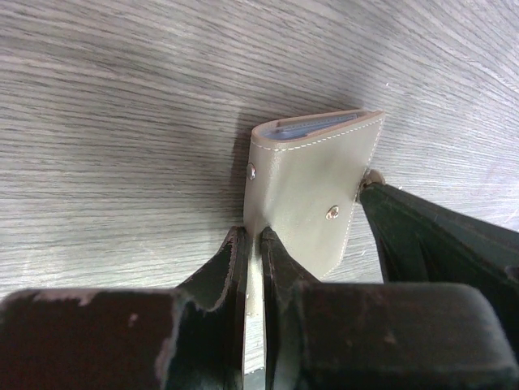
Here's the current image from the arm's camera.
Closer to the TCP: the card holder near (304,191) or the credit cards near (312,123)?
The card holder

